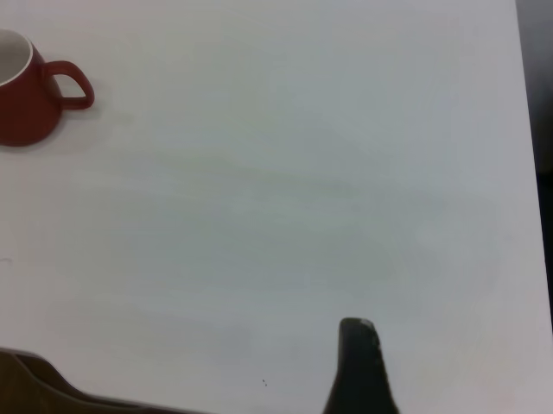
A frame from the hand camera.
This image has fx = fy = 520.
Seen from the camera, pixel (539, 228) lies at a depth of 522 millimeters.
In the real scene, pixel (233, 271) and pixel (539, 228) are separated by 303 millimeters, point to point.
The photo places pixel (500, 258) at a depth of 506 millimeters.
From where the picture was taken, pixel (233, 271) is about 490 millimeters away.
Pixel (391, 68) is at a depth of 613 millimeters.
